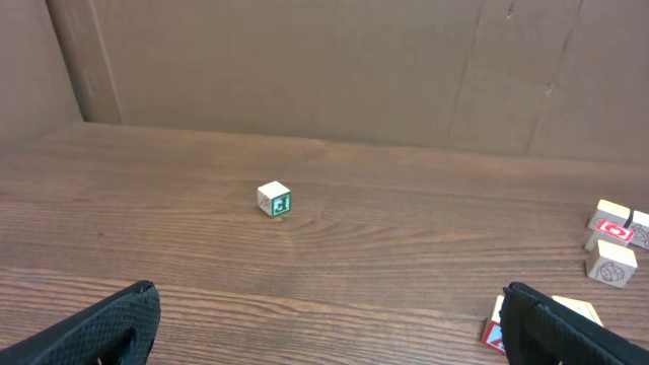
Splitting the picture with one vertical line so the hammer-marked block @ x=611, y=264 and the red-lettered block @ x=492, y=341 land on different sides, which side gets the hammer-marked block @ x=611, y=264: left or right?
right
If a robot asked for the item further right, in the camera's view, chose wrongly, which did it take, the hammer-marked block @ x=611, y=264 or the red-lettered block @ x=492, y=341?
the red-lettered block
